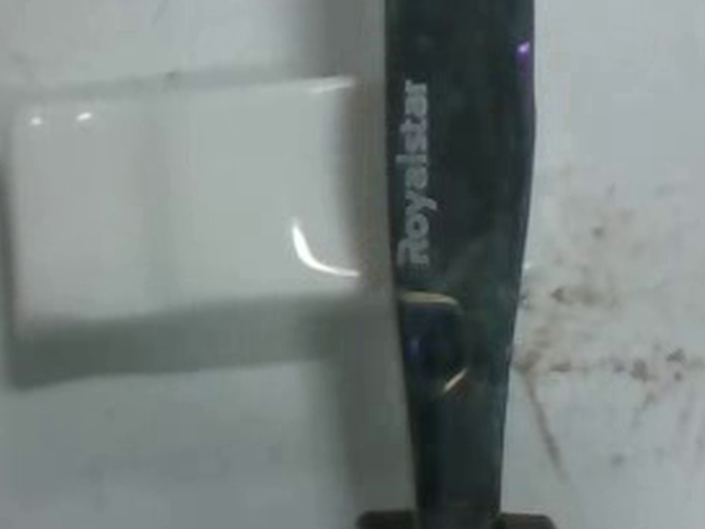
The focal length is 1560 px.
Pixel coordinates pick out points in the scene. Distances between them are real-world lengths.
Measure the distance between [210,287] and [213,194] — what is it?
13 millimetres

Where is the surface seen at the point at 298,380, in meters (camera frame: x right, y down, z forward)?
(-0.008, 0.017, 0.222)

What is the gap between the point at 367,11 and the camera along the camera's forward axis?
232 mm

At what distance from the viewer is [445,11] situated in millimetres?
176

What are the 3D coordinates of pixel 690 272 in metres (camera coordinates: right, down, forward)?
(0.048, 0.001, 0.232)

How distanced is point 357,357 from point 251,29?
0.166 feet

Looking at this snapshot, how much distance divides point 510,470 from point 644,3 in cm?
7.2

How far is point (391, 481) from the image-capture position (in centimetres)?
22.1

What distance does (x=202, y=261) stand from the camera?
209 millimetres

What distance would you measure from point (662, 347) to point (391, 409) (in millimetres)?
40

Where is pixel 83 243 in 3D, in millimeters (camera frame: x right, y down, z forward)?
(-36, -3, 208)

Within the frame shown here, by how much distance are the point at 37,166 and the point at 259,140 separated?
0.099ft

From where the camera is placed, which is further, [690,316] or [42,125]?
[690,316]

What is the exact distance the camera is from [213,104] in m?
0.213

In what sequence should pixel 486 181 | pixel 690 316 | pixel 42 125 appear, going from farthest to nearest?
pixel 690 316, pixel 42 125, pixel 486 181

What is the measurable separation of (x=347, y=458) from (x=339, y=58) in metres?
0.058

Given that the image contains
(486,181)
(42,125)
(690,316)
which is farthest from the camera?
(690,316)

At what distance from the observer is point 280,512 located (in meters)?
0.219

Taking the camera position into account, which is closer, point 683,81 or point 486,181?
point 486,181

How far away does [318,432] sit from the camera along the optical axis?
0.727 ft

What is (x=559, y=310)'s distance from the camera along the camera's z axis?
0.749 feet

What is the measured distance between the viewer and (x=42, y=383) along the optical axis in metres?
0.218

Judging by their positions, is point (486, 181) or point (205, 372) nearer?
point (486, 181)
